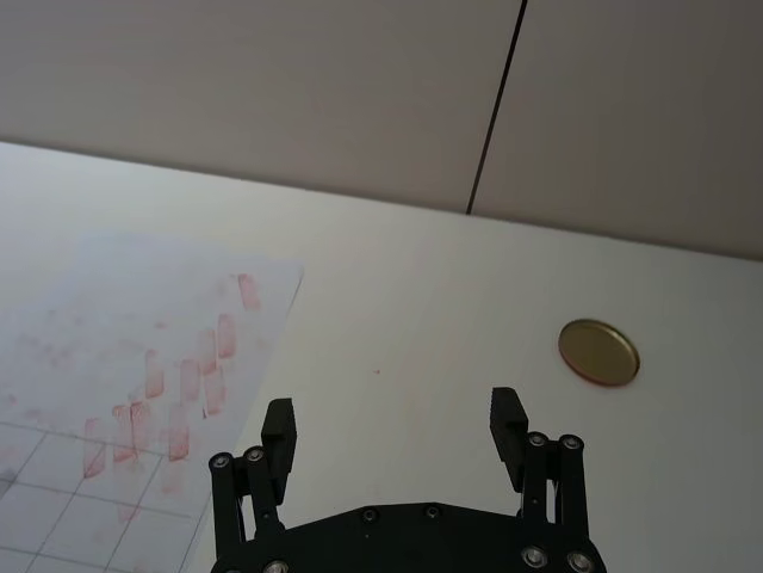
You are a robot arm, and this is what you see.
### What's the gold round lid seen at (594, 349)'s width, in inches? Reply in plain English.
To grasp the gold round lid seen at (594, 349), the gripper must open about 2.5in.

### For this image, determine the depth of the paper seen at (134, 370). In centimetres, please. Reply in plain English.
The estimated depth of the paper seen at (134, 370) from the camera is 34.0cm.

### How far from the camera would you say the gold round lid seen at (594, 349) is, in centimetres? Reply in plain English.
The gold round lid seen at (594, 349) is at a depth of 38.7cm.

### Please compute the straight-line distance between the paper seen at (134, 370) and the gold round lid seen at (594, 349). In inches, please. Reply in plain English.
The 3D distance between the paper seen at (134, 370) and the gold round lid seen at (594, 349) comes to 14.2in.

